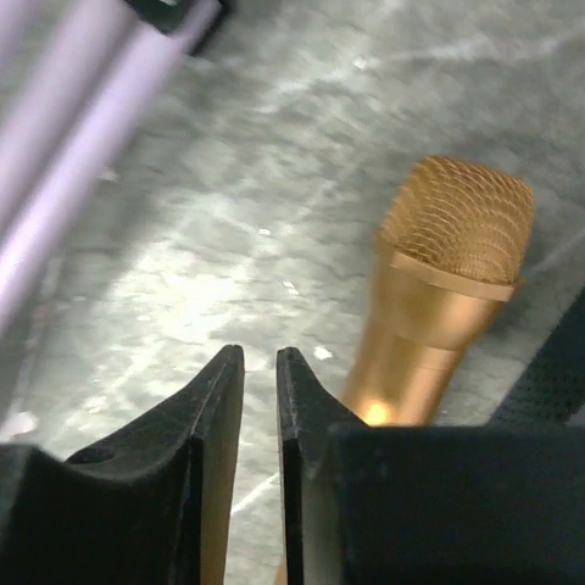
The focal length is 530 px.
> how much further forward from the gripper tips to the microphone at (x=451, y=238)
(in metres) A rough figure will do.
0.03m.
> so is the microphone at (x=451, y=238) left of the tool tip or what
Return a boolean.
False
